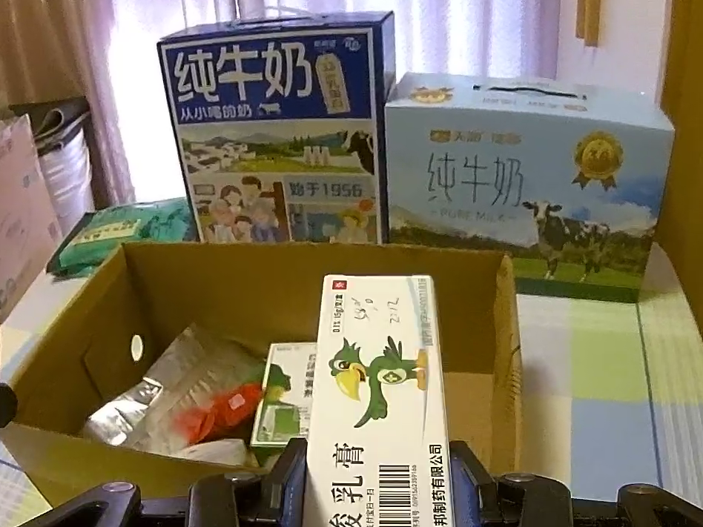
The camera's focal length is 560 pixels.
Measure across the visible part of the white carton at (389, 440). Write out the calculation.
Actual size: about 3.4 cm
Opposite edges: (308, 440), (446, 441)
Apparent size = sqrt((446 - 308)^2 + (441 - 440)^2) = 138 px
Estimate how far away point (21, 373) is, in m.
0.330
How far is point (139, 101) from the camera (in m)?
1.459
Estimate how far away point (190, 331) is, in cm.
46.4
